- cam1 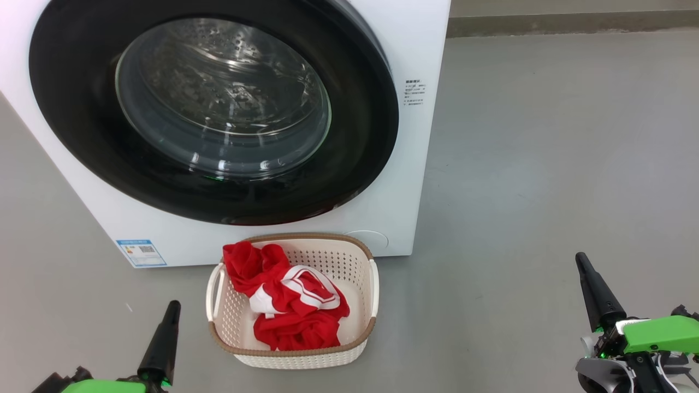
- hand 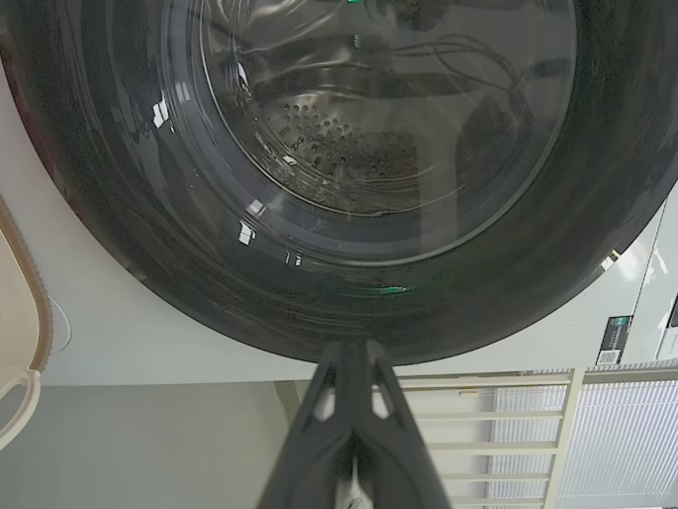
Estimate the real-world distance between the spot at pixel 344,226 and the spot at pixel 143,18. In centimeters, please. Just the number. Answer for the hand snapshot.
22.0
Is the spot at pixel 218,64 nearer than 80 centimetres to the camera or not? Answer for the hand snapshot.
Yes
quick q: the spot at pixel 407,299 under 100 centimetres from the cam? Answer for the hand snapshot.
Yes
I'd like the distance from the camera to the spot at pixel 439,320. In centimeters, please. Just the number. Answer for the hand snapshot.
44.0
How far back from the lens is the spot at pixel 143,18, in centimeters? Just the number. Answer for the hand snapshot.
36.1
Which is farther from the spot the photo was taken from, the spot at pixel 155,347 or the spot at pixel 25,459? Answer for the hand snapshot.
spot at pixel 25,459
